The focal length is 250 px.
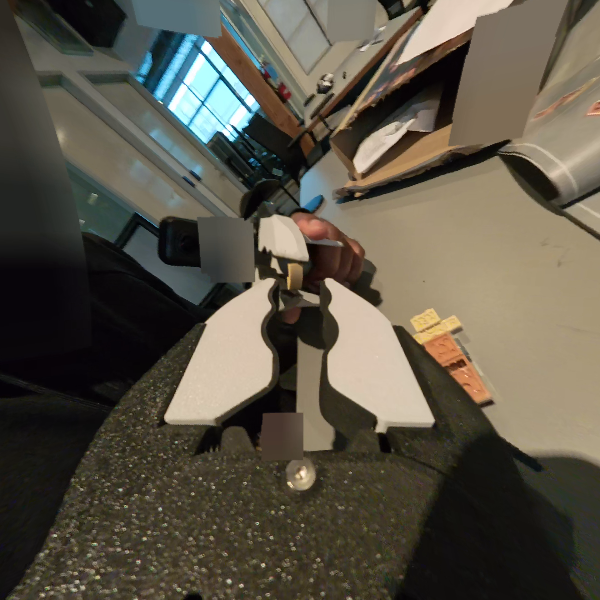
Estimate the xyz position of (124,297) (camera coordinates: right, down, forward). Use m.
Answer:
(-0.196, -0.003, 0.282)

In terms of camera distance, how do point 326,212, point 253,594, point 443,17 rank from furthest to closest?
1. point 326,212
2. point 443,17
3. point 253,594

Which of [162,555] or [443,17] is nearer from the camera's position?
[162,555]

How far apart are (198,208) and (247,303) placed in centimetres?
334.5

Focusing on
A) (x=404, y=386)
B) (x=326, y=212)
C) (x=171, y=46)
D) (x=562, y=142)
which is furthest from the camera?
(x=171, y=46)

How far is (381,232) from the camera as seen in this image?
308 mm

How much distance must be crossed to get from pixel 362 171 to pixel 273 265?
0.887 feet

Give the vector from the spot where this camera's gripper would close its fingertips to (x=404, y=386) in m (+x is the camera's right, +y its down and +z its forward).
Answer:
(0.030, 0.034, -0.072)

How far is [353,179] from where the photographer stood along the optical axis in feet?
1.478

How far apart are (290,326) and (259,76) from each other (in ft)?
9.429

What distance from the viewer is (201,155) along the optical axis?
3.708 meters

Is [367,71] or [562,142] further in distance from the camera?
[367,71]

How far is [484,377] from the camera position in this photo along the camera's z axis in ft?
0.496

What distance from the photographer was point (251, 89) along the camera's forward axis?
2.369 m

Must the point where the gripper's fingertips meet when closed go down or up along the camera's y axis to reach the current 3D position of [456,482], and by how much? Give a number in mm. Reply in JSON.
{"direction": "down", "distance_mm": 47}

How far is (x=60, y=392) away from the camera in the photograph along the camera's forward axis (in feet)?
0.708

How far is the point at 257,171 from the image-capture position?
4.592 meters

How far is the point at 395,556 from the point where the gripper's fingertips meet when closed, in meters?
0.117

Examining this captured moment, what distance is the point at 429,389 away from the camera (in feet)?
0.234

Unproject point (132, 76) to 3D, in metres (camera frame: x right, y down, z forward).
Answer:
(-2.132, -2.847, 3.201)

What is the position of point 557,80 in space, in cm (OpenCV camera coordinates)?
(25.0, -21.3, 24.4)

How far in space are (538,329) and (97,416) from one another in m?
0.335

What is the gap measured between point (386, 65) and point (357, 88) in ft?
4.484

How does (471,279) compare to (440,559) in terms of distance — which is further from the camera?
(471,279)

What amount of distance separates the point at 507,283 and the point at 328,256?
0.127 m

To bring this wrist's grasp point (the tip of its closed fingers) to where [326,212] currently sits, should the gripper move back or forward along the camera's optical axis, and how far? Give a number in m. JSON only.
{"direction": "forward", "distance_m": 0.322}

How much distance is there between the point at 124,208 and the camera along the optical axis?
86.41 inches
